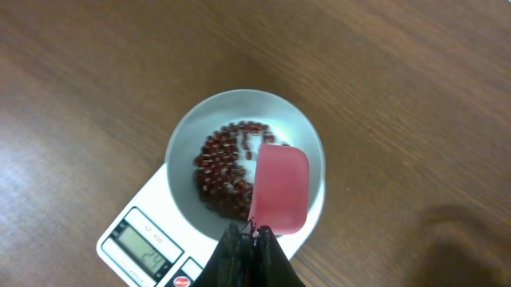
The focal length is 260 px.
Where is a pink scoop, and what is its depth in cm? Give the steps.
Position in the image: (279, 208)
Edge pixels: (254, 186), (307, 194)
Apparent span = sqrt((307 - 254)^2 + (194 - 186)^2) = 54 px
Actual span: about 2.3 cm
Depth = focal length * actual span / apparent span = 260 * 2.3 / 54 = 11.1 cm
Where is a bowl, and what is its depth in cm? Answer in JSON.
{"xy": [235, 106], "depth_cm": 22.3}
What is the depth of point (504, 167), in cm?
28.2
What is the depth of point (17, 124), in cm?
29.4
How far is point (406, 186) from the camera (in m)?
0.279
